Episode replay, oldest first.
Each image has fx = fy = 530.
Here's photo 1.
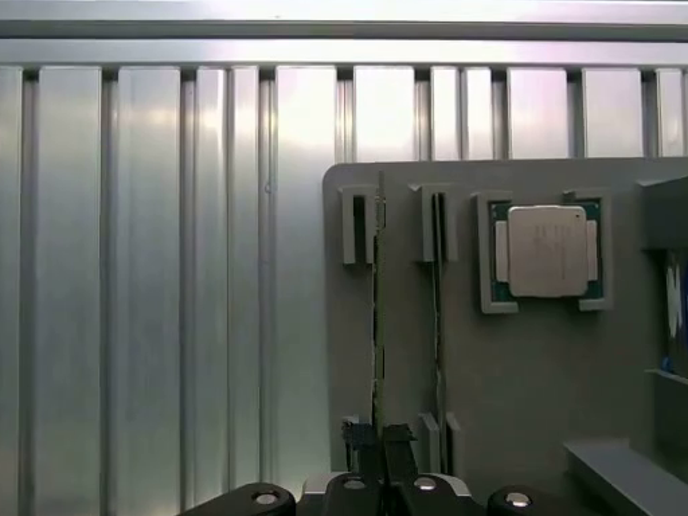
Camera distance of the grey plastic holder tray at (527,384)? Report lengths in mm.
259 mm.

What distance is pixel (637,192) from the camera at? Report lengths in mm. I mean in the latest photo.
260 mm.

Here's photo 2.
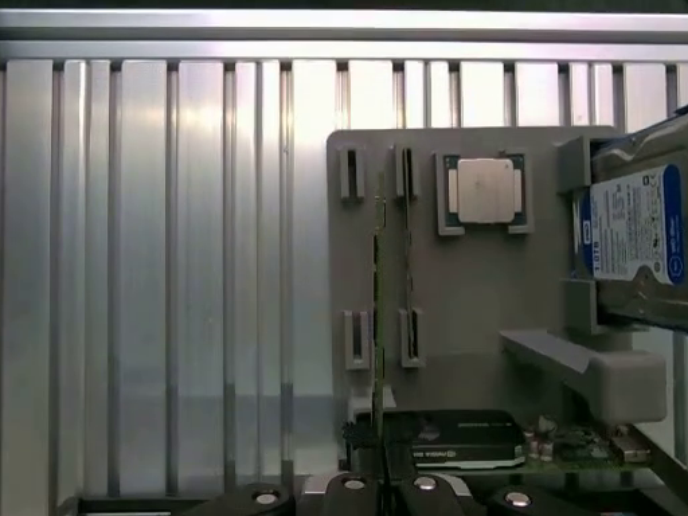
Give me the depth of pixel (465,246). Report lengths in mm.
361 mm.

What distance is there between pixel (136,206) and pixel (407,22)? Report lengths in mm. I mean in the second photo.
231 mm.

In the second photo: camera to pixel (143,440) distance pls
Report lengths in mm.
366 mm.

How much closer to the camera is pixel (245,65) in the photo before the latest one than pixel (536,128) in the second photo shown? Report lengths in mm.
95 mm.

